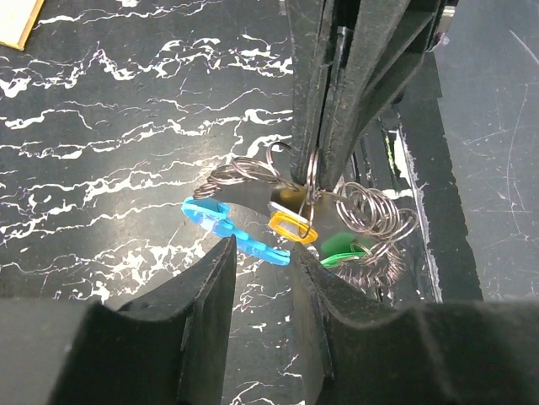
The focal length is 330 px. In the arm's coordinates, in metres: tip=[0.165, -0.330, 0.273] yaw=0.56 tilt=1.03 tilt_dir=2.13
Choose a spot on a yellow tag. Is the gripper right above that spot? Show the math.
Yellow tag: pixel (292, 226)
Going straight down, the gripper lands at: (263, 253)
Offset right in the image ~ 0.015 m
Offset up in the image ~ 0.009 m
Image right, in the arm's axes = (cos(yaw), sin(yaw)) = (cos(0.56), sin(0.56)) = (0.847, 0.531)
Image up, in the arm's axes = (-sin(yaw), cos(yaw)) = (-0.531, 0.847)
Move = offset right * image right + offset up * image up = 0.015 * (0.847, 0.531) + 0.009 * (-0.531, 0.847) = (0.008, 0.016) m
Target = tip + move = (0.165, -0.330) + (0.008, 0.016) = (0.173, -0.314) m
Distance to move = sqrt(0.008**2 + 0.016**2) = 0.018 m
Lined up (within 0.02 m)? 0.018 < 0.02, so yes
